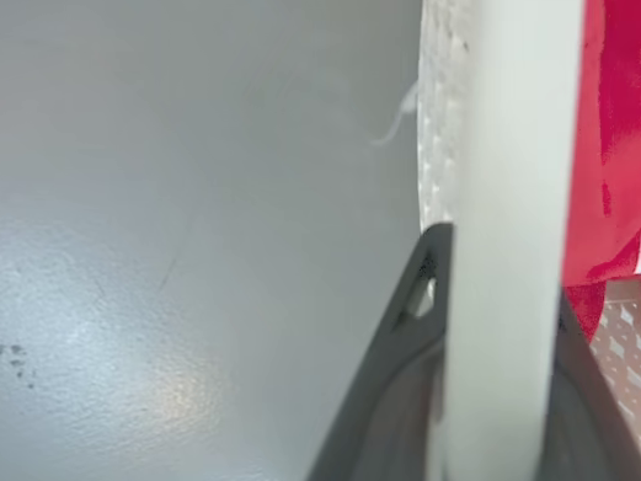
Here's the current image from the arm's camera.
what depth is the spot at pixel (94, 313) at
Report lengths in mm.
232 mm
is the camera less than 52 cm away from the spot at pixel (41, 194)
Yes
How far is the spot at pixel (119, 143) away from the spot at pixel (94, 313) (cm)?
6.3 cm
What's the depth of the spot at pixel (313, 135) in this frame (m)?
0.216 m
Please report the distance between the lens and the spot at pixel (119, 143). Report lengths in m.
0.209 m
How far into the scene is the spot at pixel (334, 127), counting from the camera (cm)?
21.6 cm
